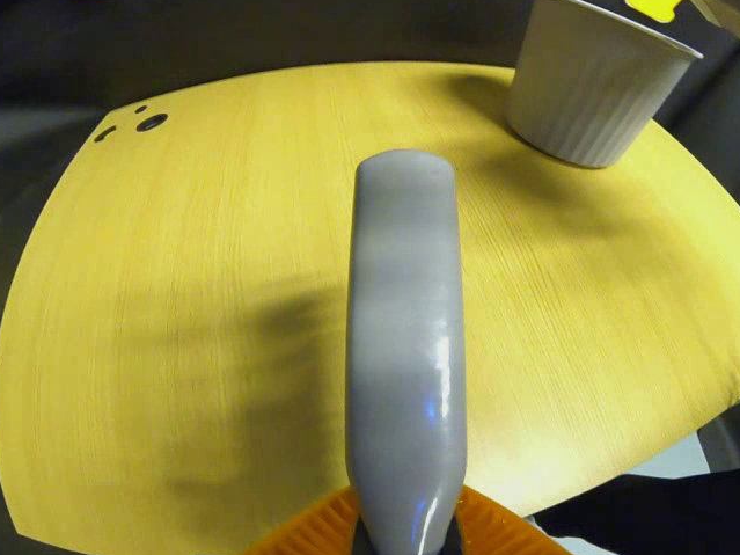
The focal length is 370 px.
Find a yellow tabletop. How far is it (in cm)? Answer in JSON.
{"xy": [180, 333], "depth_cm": 25.6}
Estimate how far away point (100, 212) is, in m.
0.303
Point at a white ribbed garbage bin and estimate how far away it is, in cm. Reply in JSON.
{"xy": [591, 84], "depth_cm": 27.9}
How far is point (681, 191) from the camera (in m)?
0.406
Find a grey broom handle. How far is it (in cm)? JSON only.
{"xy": [407, 356], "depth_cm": 10.7}
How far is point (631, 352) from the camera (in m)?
0.288
